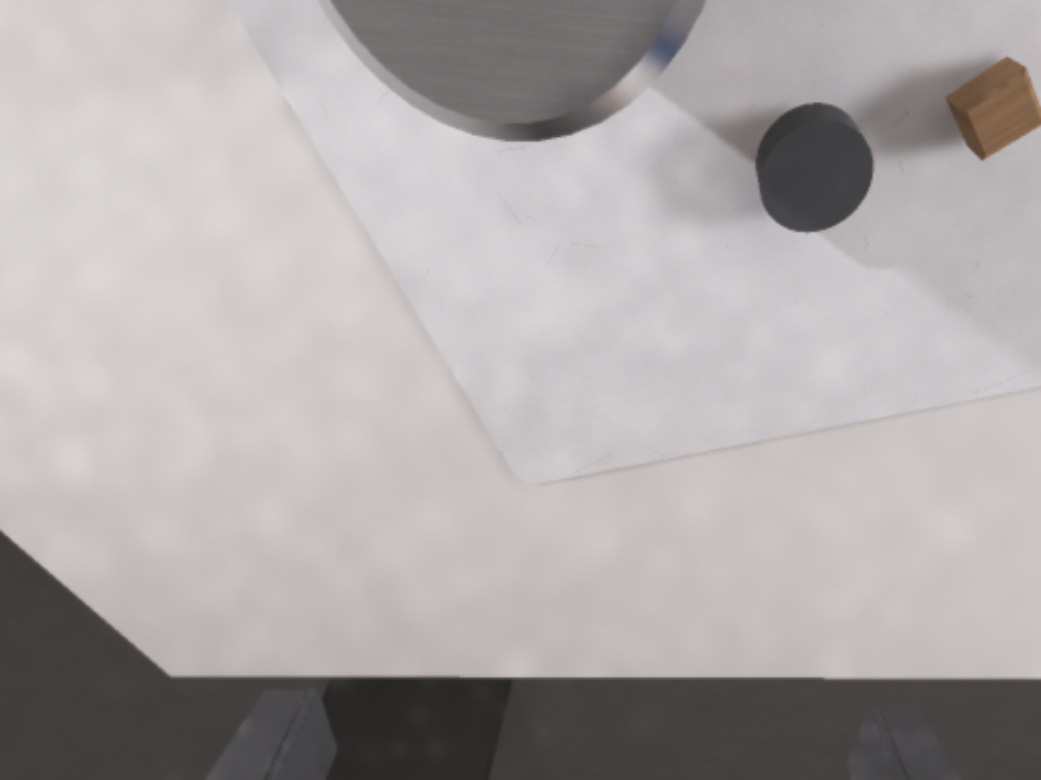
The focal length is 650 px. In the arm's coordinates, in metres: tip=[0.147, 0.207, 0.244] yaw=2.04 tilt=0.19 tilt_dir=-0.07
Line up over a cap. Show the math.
Cap: pixel (814, 167)
Spot straight below the gripper: (654, 256)
Error right in the picture ≈ 0.048 m
Error up in the picture ≈ 0.043 m
Picture right, in the arm's axes = (cos(yaw), sin(yaw)) = (cos(2.04), sin(2.04)) = (-0.452, 0.892)
Picture up, in the arm's axes = (-sin(yaw), cos(yaw)) = (-0.892, -0.452)
Move = error right × picture right + error up × picture up = 0.048 × (-0.452, 0.892) + 0.043 × (-0.892, -0.452) = (-0.060, 0.023) m
Goal = tip + move = (0.147, 0.207) + (-0.060, 0.023) = (0.087, 0.230) m
Length of the move = √((-0.060)² + 0.023²) = 0.064 m
Already lined up (within 0.02 m)? 0.064 ≥ 0.02, so no
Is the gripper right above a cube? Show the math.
Cube: pixel (996, 107)
Spot straight below the gripper: (654, 256)
Error right in the picture ≈ 0.095 m
Error up in the picture ≈ 0.062 m
Picture right, in the arm's axes = (cos(yaw), sin(yaw)) = (cos(2.04), sin(2.04)) = (-0.452, 0.892)
Picture up, in the arm's axes = (-sin(yaw), cos(yaw)) = (-0.892, -0.452)
Move = error right × picture right + error up × picture up = 0.095 × (-0.452, 0.892) + 0.062 × (-0.892, -0.452) = (-0.098, 0.057) m
Goal = tip + move = (0.147, 0.207) + (-0.098, 0.057) = (0.049, 0.264) m
Length of the move = √((-0.098)² + 0.057²) = 0.113 m
Lined up (within 0.02 m)? 0.113 ≥ 0.02, so no
